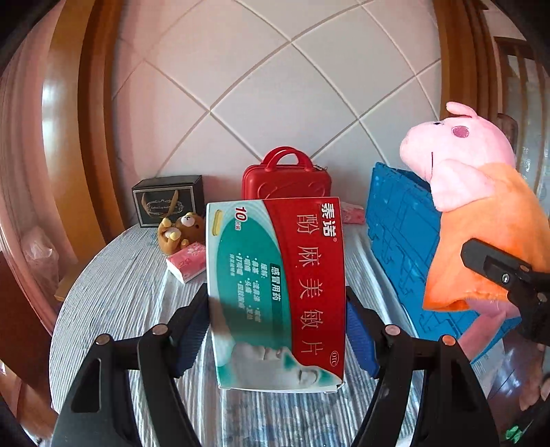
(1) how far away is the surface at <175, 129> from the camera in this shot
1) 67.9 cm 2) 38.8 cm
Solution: 1
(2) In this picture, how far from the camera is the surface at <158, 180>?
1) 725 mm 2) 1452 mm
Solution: 1
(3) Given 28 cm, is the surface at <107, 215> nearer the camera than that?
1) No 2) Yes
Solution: 1
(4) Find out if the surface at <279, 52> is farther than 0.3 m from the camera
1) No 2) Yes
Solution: 2
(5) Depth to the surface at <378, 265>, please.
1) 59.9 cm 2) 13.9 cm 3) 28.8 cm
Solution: 1
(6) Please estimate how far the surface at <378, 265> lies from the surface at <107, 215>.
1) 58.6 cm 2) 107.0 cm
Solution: 2
